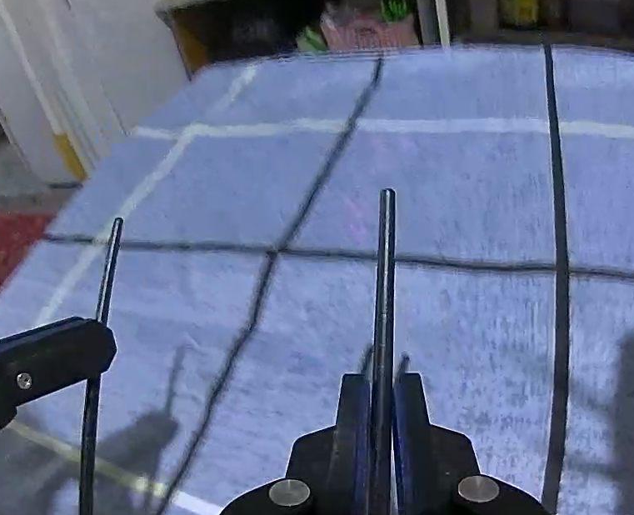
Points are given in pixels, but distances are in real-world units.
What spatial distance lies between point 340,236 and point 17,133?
1992 millimetres

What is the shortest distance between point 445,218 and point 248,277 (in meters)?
0.124

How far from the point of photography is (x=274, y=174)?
0.386 metres

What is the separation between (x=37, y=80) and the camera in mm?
1186

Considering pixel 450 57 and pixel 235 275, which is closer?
pixel 235 275

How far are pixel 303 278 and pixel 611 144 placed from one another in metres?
0.238

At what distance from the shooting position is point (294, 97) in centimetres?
47.9

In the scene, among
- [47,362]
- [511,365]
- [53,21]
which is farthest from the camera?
[53,21]

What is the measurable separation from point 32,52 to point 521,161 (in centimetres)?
128.1

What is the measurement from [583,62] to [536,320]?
0.299 metres

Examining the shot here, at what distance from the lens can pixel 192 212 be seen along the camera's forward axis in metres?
0.376

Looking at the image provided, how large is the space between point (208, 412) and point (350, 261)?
0.385 feet

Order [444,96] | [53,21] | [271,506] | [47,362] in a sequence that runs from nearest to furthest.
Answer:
[271,506], [47,362], [444,96], [53,21]

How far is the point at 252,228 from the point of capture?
344 millimetres

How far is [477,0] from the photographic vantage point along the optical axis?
125.2 cm

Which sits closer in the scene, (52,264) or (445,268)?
(445,268)

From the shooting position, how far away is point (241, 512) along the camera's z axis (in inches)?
2.91

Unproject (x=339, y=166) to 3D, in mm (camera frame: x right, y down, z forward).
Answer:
(16, -67, 374)

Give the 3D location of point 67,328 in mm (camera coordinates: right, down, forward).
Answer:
(-85, 24, 159)

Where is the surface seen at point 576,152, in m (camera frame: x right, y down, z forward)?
(0.179, -0.074, 0.318)

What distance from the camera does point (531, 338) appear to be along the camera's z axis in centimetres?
22.7

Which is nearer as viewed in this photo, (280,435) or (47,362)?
(47,362)

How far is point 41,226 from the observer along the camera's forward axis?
1.860m
